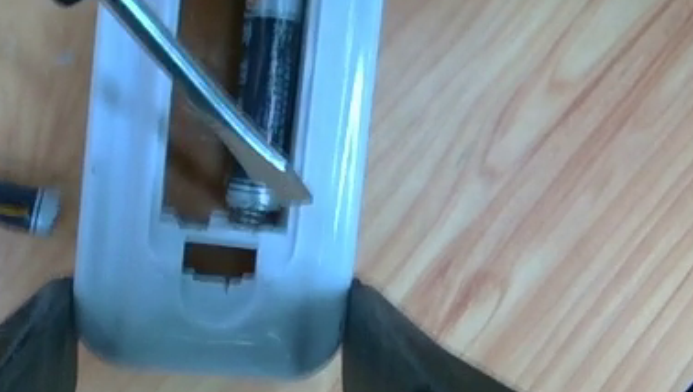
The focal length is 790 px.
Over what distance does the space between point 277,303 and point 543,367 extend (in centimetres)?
8.4

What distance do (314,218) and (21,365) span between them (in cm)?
5.6

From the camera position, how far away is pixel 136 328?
0.13 metres

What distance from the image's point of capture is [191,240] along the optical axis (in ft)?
0.43

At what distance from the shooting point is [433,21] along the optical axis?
17.5 centimetres

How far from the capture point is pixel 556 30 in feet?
0.60

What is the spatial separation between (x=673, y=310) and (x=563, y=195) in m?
0.04

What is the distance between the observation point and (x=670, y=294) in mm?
198

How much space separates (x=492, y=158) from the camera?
182 millimetres

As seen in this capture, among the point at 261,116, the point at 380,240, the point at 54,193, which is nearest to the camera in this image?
the point at 261,116

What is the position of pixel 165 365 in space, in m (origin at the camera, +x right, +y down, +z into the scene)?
(-0.031, 0.029, 0.133)

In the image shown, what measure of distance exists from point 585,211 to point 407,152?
44mm

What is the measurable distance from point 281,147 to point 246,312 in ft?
0.09

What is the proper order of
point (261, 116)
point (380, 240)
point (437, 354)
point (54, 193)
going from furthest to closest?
point (380, 240)
point (54, 193)
point (261, 116)
point (437, 354)

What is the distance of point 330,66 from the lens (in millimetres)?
131

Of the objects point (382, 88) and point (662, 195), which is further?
point (662, 195)

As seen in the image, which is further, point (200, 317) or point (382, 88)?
point (382, 88)

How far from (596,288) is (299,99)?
9.7cm

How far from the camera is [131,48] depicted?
124mm

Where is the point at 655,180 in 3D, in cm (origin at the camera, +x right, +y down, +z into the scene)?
(6.9, -0.4, 19.3)

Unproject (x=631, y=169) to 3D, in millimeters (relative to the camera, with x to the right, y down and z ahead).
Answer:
(63, -6, 191)

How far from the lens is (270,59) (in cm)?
12.9

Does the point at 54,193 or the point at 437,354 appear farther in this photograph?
the point at 54,193
